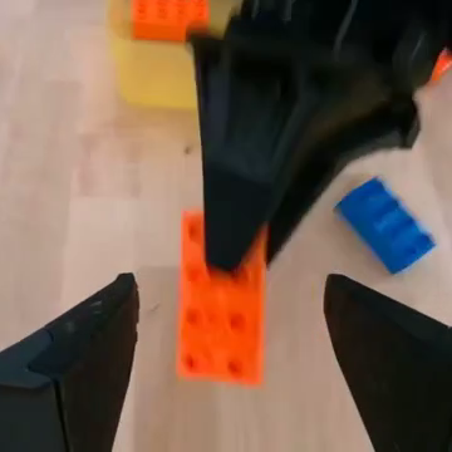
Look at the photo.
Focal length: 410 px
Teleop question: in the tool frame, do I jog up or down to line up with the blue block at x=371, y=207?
Down.
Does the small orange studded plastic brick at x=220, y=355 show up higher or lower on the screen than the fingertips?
Lower.
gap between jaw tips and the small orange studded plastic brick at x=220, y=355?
Roughly 2.8 centimeters.
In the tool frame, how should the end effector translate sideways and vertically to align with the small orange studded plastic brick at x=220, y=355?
Left: 0.2 centimeters, down: 2.6 centimeters.
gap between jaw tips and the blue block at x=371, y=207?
Roughly 21.0 centimeters.
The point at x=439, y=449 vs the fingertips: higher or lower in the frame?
Lower.
